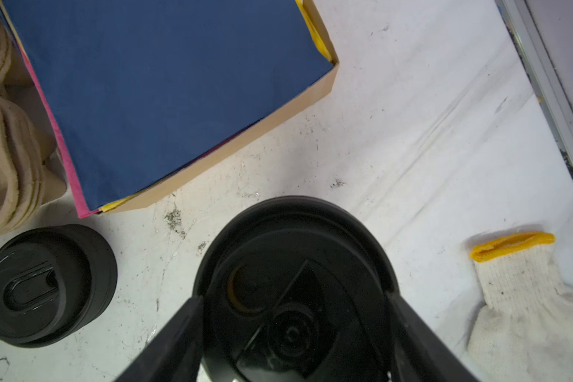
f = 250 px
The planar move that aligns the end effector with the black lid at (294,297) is 0.1 cm to the right and 0.9 cm up.
